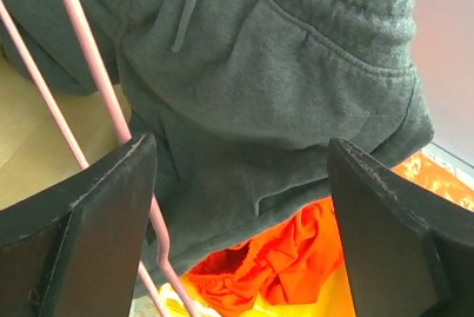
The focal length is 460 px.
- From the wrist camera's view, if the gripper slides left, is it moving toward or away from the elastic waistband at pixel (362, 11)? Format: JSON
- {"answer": "away from"}
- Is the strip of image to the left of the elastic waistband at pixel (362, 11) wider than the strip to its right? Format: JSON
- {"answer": "yes"}
